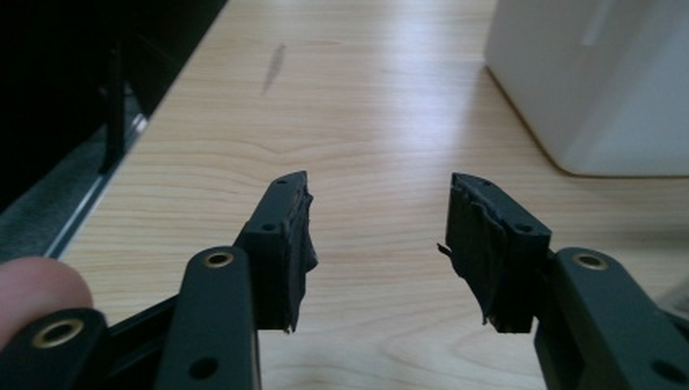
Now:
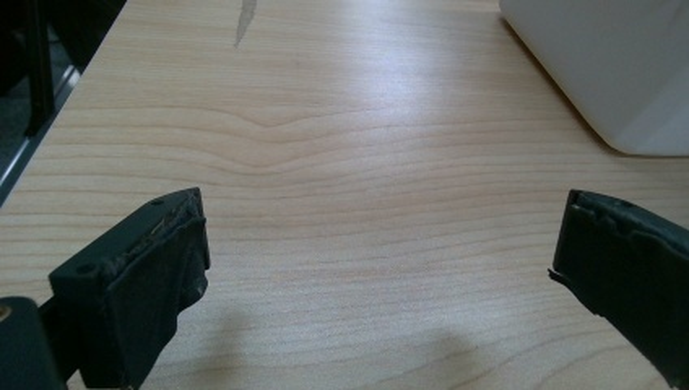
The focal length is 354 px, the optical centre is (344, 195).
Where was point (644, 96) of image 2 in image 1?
[576, 126]
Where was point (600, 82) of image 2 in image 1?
[549, 115]
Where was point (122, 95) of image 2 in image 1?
[178, 131]
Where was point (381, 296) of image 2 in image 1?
[347, 272]
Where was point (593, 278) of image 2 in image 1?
on the gripper
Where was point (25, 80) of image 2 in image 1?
[103, 127]
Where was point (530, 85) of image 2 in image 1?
[502, 120]
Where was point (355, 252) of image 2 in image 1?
[332, 242]
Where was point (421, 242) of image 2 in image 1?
[385, 237]
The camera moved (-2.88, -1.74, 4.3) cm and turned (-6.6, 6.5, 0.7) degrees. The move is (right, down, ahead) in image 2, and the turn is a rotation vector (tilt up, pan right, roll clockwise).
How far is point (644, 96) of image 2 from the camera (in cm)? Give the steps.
Same point in image 1: (576, 126)
Lens distortion: small
Corrected for the turn = (576, 126) rotated by (6.6, -6.5, -0.7) degrees = (527, 86)
Disparity in x = 527 - 644 = -117 px
Pixels from centre = 527 - 344 = 183 px
Depth = (focal length * move right - pixels from centre * move ahead) / disparity = (354 * (-2.88) - 183 * 4.3) / (-117) = (-1019.52 - 786.9) / (-117) = -1806.42 / (-117) = 15.4 cm
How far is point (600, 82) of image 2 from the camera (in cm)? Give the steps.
Same point in image 1: (549, 115)
Lens distortion: small
Corrected for the turn = (549, 115) rotated by (6.6, -6.5, -0.7) degrees = (503, 74)
Disparity in x = 503 - 600 = -97 px
Pixels from centre = 503 - 344 = 159 px
Depth = (focal length * move right - pixels from centre * move ahead) / disparity = (354 * (-2.88) - 159 * 4.3) / (-97) = (-1019.52 - 683.7) / (-97) = -1703.22 / (-97) = 17.6 cm
